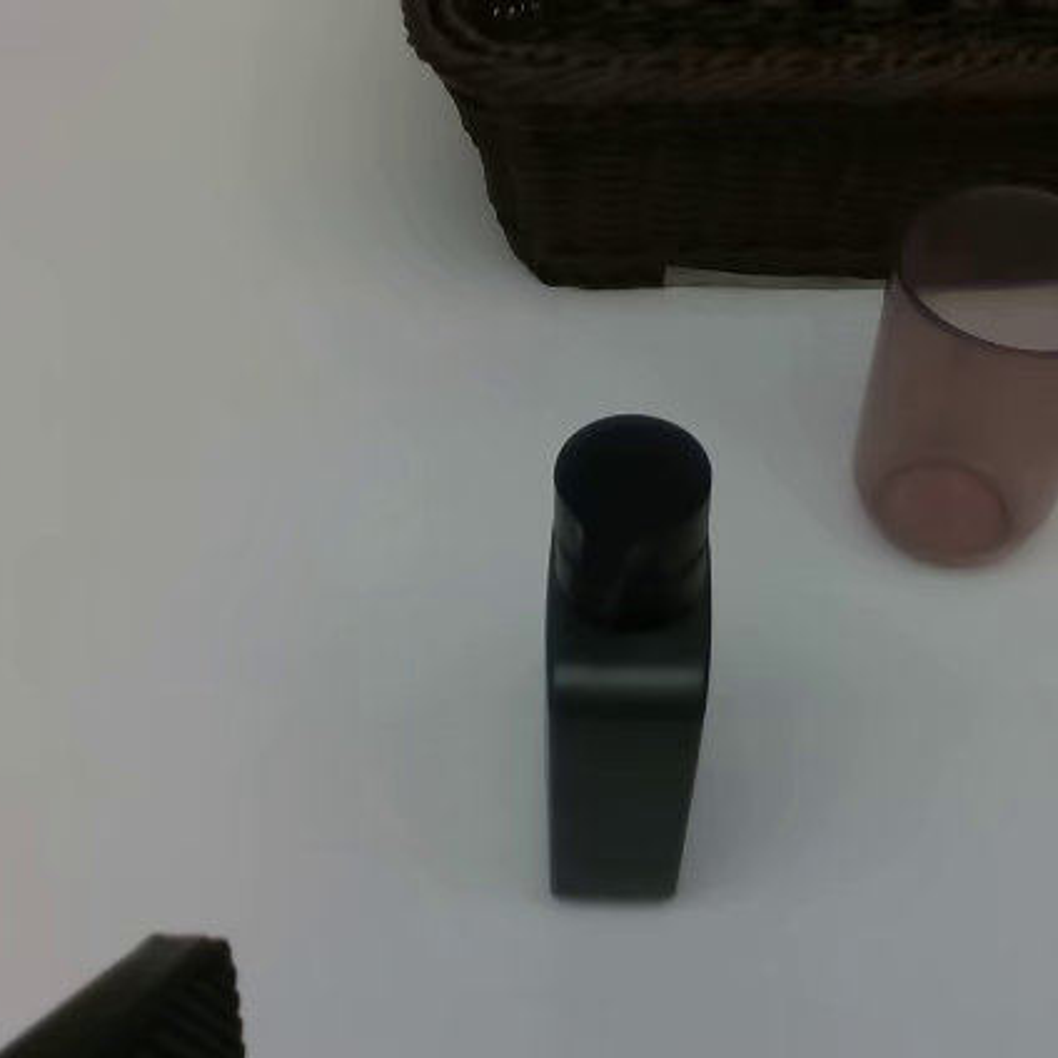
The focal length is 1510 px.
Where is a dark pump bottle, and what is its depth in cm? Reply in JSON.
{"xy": [632, 560], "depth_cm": 27.9}
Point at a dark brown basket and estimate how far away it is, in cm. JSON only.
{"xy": [655, 135], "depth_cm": 46.6}
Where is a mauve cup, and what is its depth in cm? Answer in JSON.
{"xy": [1019, 293], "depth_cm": 41.6}
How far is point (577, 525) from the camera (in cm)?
27.8
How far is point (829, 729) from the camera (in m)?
0.434
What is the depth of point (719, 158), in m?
0.477
